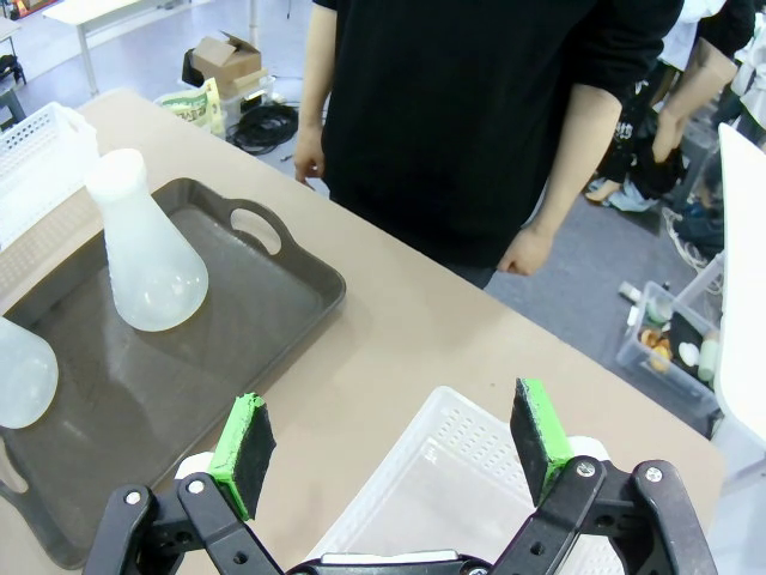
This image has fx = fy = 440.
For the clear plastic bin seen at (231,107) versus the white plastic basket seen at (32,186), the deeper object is the clear plastic bin.
